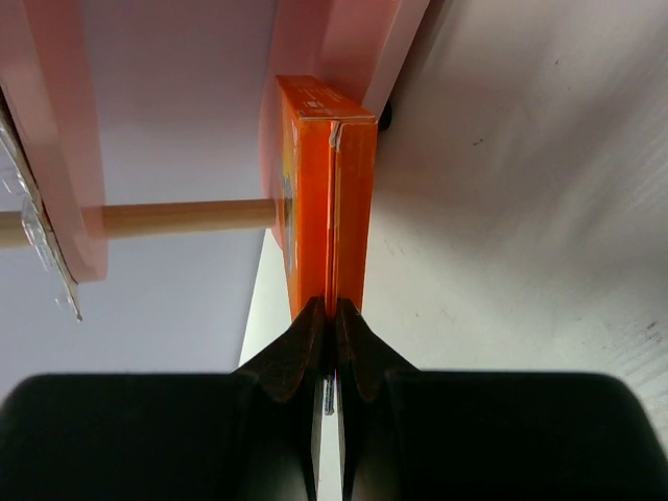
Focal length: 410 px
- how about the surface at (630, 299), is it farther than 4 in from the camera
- Yes
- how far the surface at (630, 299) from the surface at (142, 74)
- 15.0 in
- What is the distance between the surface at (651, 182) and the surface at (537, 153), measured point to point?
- 1.7 in
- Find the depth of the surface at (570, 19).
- 5.8 in
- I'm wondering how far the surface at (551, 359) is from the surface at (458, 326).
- 2.2 in
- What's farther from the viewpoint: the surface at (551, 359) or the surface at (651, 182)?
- The surface at (551, 359)
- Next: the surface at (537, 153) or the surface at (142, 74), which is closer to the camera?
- The surface at (537, 153)
